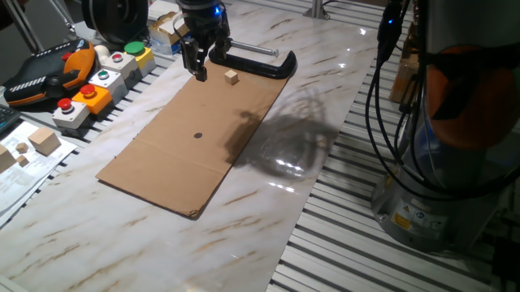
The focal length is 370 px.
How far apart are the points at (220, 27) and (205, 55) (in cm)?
10.5
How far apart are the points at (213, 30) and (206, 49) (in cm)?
4.3
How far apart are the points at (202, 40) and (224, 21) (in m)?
0.085
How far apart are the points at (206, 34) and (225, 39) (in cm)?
7.8
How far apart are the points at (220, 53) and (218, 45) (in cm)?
2.3
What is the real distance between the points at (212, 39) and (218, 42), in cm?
5.3
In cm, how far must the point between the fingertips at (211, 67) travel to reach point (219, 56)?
4.3
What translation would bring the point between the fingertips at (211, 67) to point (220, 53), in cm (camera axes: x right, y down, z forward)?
1.8, -3.6, 1.7
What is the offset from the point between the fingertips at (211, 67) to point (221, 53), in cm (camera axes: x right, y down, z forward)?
2.1, -3.7, 1.4
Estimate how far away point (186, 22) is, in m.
0.736
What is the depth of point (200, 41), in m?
0.754
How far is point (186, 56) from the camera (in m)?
0.750
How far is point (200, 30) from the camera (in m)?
0.735
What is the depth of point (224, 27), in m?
0.823
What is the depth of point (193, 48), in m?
0.738
